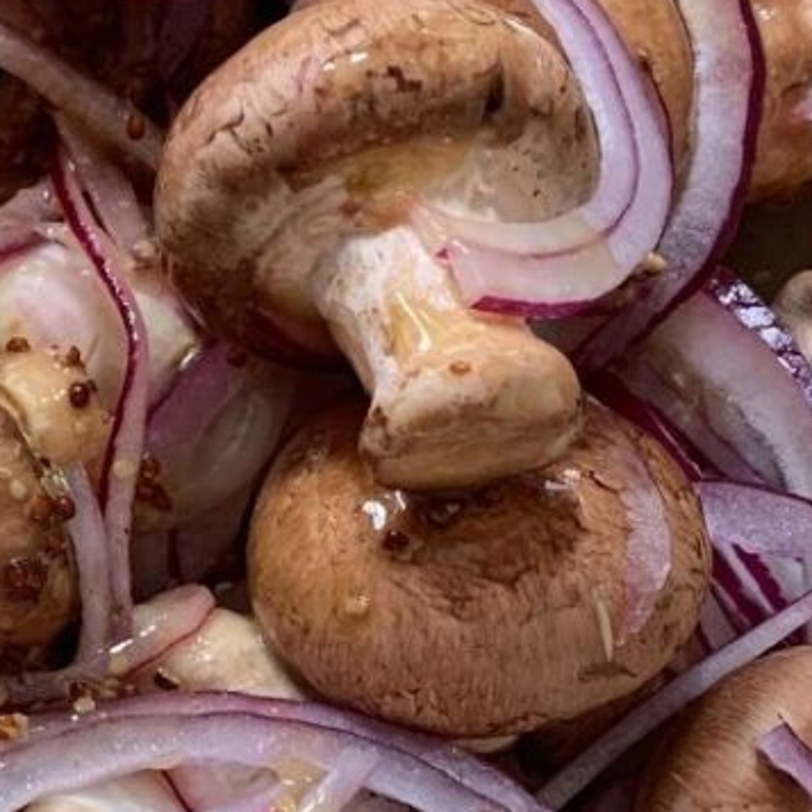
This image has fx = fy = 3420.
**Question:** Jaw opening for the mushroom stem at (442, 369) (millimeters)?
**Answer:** 17 millimeters

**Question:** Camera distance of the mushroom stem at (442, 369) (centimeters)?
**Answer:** 29.7 centimeters

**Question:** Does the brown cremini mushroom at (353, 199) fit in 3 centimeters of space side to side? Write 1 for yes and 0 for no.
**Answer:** 0

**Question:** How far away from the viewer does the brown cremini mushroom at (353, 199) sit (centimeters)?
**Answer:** 30.8 centimeters

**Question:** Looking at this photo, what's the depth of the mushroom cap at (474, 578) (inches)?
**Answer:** 12.1 inches

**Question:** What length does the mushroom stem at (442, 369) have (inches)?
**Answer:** 1.0 inches

